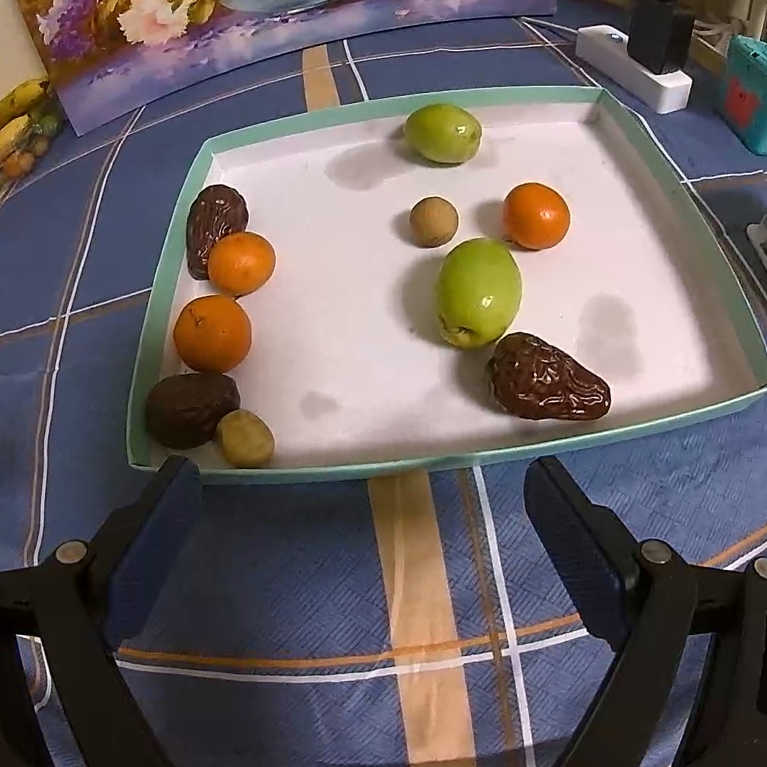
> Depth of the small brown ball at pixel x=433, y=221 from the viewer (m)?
Somewhere near 0.215 m.
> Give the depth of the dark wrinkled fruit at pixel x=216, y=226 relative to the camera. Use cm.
That's 23.4 cm.
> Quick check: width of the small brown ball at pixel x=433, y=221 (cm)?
Close to 2.5 cm.
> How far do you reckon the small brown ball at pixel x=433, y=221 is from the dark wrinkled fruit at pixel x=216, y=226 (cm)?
It comes to 11.9 cm.
